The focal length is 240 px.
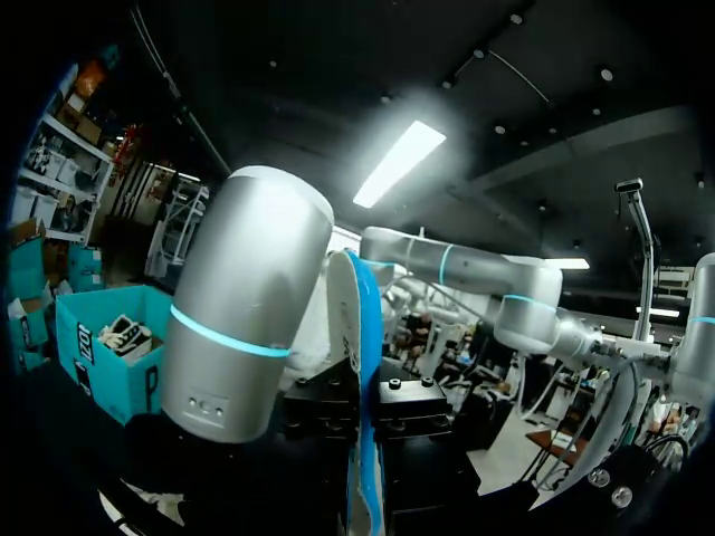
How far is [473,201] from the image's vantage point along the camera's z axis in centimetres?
296.3

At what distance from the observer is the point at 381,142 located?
98.30 inches

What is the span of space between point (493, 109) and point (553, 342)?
2.06 m

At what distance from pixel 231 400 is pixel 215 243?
0.09m

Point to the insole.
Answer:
[360,370]

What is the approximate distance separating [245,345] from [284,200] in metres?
0.08

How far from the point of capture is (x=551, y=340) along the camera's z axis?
359 mm

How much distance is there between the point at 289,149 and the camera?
122.05 inches

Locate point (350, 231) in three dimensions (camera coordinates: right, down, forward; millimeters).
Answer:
(-278, -886, 4817)

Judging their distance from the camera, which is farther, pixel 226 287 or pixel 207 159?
pixel 207 159

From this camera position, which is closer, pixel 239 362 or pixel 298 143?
pixel 239 362

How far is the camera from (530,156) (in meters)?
1.52

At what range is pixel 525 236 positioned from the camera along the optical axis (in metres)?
3.20

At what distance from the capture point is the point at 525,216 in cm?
273.6

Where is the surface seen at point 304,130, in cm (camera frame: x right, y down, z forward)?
(-78.0, -190.3, 261.9)

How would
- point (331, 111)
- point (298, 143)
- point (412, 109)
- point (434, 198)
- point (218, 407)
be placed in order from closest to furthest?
point (218, 407)
point (412, 109)
point (331, 111)
point (298, 143)
point (434, 198)

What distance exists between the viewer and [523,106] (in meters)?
1.25

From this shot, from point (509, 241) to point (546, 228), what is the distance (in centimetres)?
86.2
